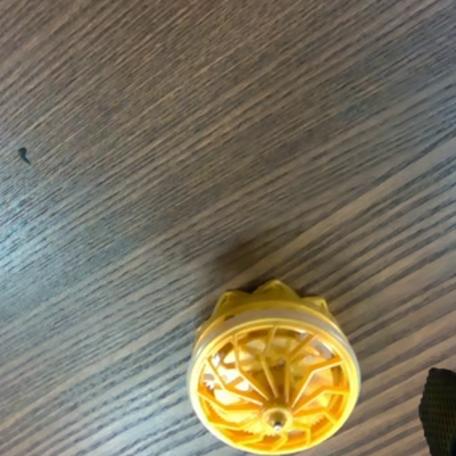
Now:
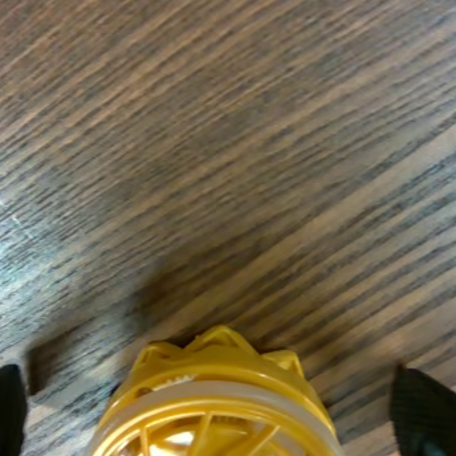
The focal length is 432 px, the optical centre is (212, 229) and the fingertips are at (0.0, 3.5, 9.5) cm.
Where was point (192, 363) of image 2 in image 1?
[258, 300]
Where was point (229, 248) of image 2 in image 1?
[283, 228]
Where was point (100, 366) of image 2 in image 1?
[191, 307]
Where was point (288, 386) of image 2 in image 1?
[320, 314]
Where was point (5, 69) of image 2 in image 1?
[144, 112]
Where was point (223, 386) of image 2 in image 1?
[280, 312]
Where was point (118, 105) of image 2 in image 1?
[215, 136]
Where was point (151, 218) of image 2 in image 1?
[232, 208]
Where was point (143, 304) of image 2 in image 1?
[224, 264]
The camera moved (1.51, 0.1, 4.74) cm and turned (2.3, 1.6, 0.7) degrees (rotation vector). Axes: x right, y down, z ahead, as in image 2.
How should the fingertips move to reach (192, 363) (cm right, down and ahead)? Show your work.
In image 1: (258, 300)
Lens distortion: small
Corrected for the turn = (258, 300) rotated by (-2.3, -1.6, -0.7) degrees = (247, 317)
Shift in x = 247 - 192 = 55 px
Pixels from centre = 247 - 212 = 35 px
Depth = (focal length * move right - pixels from centre * move ahead) / shift = (432 * 1.51 - 35 * 4.74) / 55 = (652.32 - 165.9) / 55 = 486.42 / 55 = 8.8 cm
Right of the camera = (x - centre x) * depth / focal length = (192 - 212) * 8.8 / 432 = -0.4 cm
Down from the camera = (y - centre y) * depth / focal length = (363 - 229) * 8.8 / 432 = 2.7 cm
From the fingertips = (right, down, depth) - fingertips = (-0.4, 2.7, 8.8) - (0.0, 3.5, 9.5) = (-0.4, -0.8, -0.7) cm
Between the fingers? yes
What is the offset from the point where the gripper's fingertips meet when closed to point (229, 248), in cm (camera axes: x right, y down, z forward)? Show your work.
In image 1: (283, 228)
Lens distortion: small
Corrected for the turn = (283, 228) rotated by (-2.3, -1.6, -0.7) degrees = (271, 245)
Shift in x = 271 - 229 = 42 px
Pixels from centre = 271 - 212 = 59 px
Depth = (focal length * move right - pixels from centre * move ahead) / shift = (432 * 1.51 - 59 * 4.74) / 42 = (652.32 - 279.66) / 42 = 372.66 / 42 = 8.9 cm
Right of the camera = (x - centre x) * depth / focal length = (229 - 212) * 8.9 / 432 = 0.4 cm
Down from the camera = (y - centre y) * depth / focal length = (248 - 229) * 8.9 / 432 = 0.4 cm
From the fingertips = (right, down, depth) - fingertips = (0.4, 0.4, 8.9) - (0.0, 3.5, 9.5) = (0.4, -3.1, -0.6) cm
Between the fingers? no
